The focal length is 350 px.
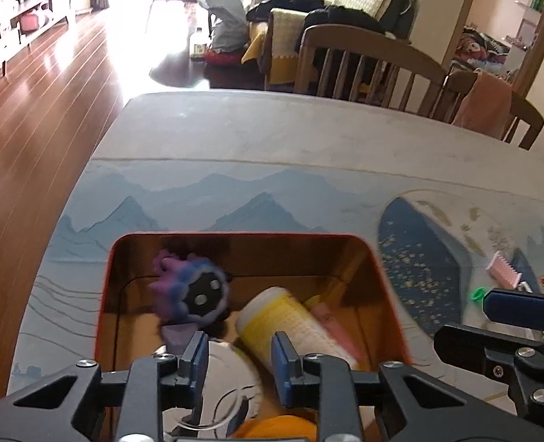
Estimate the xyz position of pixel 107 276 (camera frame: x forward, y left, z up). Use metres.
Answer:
(0.194, 0.099, -0.032)

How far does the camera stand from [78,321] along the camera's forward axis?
231 millimetres

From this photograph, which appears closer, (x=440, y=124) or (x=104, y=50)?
(x=440, y=124)

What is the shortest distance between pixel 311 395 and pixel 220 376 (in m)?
0.12

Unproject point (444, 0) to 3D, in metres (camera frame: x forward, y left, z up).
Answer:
(1.626, -1.051, 1.340)

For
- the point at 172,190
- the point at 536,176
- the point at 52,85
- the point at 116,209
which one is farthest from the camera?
the point at 52,85

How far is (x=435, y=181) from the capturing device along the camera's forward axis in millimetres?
447

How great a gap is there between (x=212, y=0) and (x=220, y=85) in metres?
0.60

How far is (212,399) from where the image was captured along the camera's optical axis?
183 millimetres

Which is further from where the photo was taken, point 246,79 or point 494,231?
point 246,79

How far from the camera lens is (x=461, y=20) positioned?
171.9 cm

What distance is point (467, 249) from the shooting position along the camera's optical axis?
0.37 m

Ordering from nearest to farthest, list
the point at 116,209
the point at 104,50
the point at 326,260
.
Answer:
the point at 326,260
the point at 116,209
the point at 104,50

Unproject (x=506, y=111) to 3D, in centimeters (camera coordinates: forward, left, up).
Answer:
(95.1, -78.9, 38.4)

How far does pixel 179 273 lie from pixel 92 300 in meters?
0.09

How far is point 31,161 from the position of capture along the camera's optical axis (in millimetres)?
1435

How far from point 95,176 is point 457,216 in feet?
1.41

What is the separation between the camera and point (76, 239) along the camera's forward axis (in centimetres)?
28.3

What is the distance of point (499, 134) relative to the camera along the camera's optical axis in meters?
1.00

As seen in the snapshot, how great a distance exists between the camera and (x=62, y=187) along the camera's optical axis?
1349 mm

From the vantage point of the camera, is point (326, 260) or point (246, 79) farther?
point (246, 79)

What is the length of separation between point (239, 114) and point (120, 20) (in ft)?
12.61

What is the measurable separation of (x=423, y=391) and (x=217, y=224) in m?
0.26
